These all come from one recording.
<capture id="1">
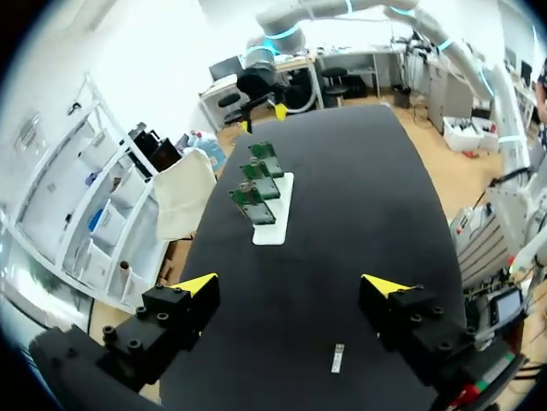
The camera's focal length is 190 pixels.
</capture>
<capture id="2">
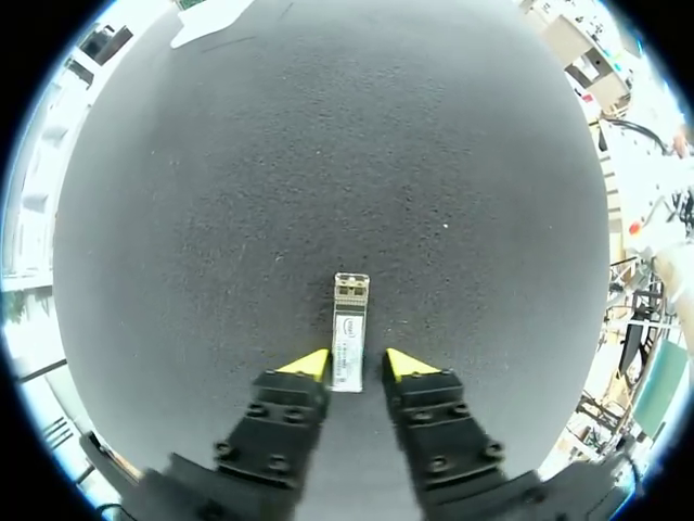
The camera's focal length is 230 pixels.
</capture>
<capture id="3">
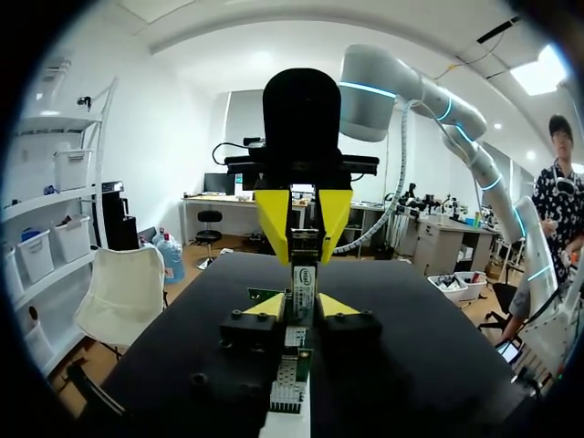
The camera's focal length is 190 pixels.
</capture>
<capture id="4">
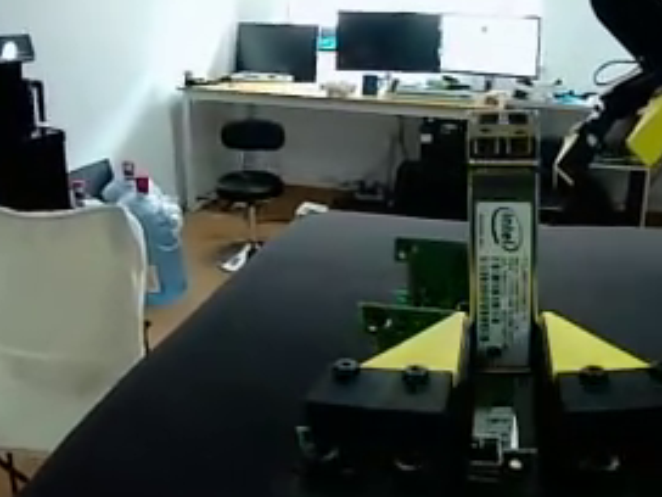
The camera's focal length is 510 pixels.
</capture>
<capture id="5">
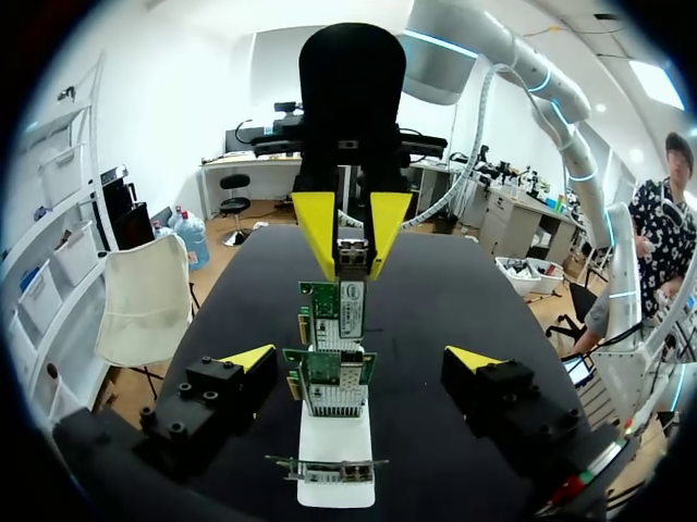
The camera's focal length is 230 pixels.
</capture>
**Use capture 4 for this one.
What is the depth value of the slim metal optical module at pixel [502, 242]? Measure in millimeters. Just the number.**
109

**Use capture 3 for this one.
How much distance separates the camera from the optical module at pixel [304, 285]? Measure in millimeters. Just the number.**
102

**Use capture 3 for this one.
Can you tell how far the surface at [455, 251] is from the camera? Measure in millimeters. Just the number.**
1524

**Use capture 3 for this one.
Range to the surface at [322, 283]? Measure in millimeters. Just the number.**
493

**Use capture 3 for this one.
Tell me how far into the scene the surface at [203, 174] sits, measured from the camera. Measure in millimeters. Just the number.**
2941

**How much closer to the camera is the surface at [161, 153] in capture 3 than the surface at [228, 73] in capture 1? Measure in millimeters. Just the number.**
869

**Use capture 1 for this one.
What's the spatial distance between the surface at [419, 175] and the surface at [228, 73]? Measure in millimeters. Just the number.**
3387

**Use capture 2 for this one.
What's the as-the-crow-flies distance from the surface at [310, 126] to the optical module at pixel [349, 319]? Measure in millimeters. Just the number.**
98

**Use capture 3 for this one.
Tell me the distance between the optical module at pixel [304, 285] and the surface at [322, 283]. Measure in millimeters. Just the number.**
415

